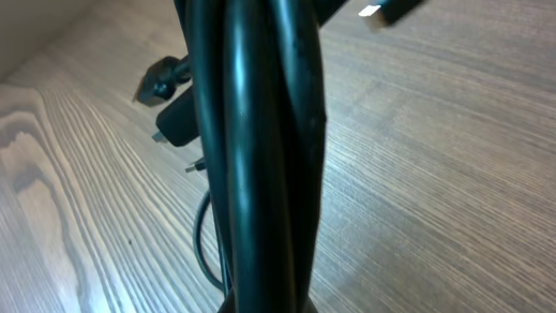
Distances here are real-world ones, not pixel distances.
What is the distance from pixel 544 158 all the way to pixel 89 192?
0.443 meters

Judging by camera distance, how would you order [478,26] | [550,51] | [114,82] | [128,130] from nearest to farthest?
[550,51], [478,26], [128,130], [114,82]

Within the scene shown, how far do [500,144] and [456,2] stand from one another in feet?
0.594

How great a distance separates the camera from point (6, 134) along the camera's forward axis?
532 millimetres

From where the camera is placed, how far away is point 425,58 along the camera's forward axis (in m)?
0.345

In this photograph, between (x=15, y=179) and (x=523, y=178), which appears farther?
(x=15, y=179)

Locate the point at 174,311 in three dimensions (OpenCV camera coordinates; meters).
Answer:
(-0.088, 0.131, 0.288)

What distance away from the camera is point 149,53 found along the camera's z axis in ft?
1.703

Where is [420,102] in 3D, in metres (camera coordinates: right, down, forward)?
(0.130, -0.049, 0.320)

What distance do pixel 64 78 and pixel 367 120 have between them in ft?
1.658

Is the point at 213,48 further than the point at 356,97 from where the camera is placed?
No

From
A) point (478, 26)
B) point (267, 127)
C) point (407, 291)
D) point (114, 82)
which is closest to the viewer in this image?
point (267, 127)

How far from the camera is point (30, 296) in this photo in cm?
34.7

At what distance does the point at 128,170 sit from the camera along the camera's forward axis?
15.65 inches

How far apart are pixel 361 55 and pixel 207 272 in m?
0.269

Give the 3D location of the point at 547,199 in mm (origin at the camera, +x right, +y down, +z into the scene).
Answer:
(189, 30, 244)

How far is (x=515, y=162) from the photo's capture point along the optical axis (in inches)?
10.42

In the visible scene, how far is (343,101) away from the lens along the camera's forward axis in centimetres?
35.0

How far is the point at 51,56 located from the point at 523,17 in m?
0.715

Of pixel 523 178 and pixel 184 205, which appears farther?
pixel 184 205

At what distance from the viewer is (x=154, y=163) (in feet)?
1.280

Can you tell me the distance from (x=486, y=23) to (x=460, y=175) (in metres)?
0.174

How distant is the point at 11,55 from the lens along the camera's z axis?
0.638 metres
